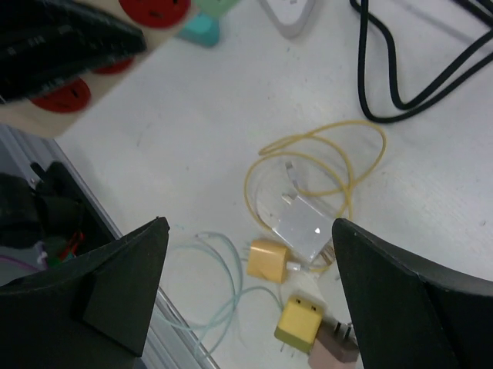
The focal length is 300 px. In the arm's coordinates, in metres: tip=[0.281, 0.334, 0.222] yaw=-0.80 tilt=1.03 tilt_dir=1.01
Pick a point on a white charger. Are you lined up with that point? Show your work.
White charger: pixel (303, 229)
Where the gripper would land if lowered straight down: (315, 223)
Error right in the image ≈ -0.013 m
Error up in the image ≈ -0.006 m
Image right, in the arm's axes = (cos(yaw), sin(yaw)) = (cos(-0.80), sin(-0.80)) = (0.697, -0.717)
Image up, in the arm's axes = (-sin(yaw), cos(yaw)) = (0.717, 0.697)
Move = error right * image right + error up * image up = -0.013 * (0.697, -0.717) + (-0.006) * (0.717, 0.697) = (-0.013, 0.005) m
Target = tip + move = (0.281, 0.334) + (-0.013, 0.005) = (0.268, 0.339) m
Length of the move = sqrt((-0.013)^2 + 0.005^2) = 0.014 m
Lined up (within 0.02 m)? 0.014 < 0.02, so yes
